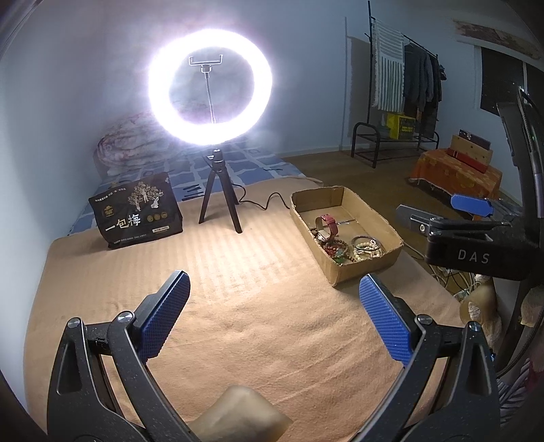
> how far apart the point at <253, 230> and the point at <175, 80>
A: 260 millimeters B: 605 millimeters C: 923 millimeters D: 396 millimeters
D: 396 millimeters
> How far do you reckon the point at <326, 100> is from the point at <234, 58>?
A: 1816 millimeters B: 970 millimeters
A: 1816 millimeters
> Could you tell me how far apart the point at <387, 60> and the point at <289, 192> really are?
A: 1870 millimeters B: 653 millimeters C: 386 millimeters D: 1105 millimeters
A: 1870 millimeters
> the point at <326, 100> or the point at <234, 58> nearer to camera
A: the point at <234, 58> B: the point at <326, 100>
A: the point at <234, 58>
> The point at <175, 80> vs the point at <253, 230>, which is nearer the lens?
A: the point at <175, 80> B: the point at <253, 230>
A: the point at <175, 80>
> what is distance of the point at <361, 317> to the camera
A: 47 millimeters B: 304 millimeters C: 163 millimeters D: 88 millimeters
B: 304 millimeters
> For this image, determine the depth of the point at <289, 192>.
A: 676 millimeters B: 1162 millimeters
A: 676 millimeters
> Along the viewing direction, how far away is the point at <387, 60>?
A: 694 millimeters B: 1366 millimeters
B: 1366 millimeters
